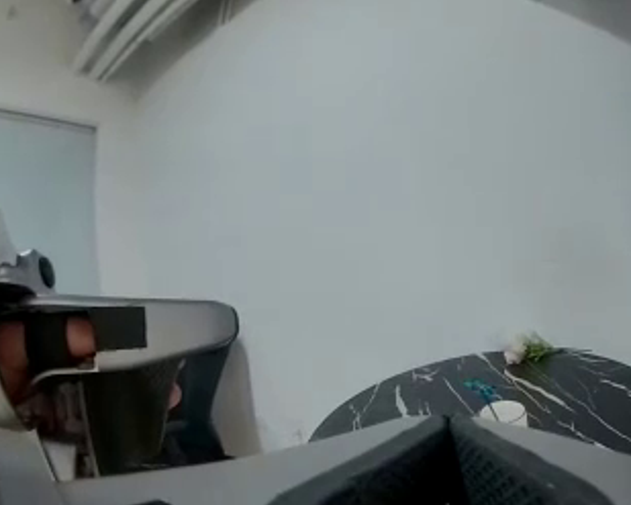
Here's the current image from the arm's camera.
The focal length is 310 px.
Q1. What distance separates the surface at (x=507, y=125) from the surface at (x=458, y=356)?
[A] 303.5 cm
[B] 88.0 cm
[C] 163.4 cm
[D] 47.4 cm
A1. [B]

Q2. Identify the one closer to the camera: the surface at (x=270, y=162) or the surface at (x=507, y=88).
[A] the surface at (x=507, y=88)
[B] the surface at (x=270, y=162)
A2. [A]

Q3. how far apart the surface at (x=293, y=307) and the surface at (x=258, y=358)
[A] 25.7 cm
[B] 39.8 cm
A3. [B]

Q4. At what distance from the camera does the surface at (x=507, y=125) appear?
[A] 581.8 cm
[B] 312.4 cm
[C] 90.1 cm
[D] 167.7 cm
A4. [C]

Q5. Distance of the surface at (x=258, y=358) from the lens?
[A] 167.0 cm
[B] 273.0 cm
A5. [A]

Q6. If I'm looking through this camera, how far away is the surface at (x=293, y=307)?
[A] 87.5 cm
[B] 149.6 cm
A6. [B]

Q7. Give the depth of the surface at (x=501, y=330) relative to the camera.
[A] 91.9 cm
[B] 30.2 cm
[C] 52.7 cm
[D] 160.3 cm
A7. [A]

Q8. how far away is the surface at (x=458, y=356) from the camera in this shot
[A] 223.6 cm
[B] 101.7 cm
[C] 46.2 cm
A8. [B]

